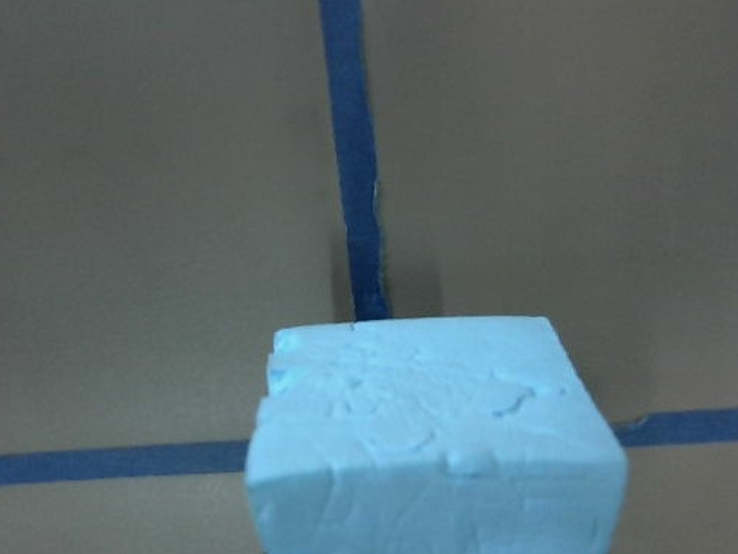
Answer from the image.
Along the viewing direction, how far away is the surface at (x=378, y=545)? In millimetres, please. I'd say 107 millimetres.
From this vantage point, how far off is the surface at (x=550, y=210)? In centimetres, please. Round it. Estimated at 17 centimetres.
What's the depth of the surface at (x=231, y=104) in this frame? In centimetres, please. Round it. Somewhere near 17 centimetres.
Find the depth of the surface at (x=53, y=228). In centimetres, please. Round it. 19 centimetres from the camera.
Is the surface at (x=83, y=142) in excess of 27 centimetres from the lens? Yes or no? no
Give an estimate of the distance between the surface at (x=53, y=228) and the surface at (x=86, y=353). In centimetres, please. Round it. 4 centimetres
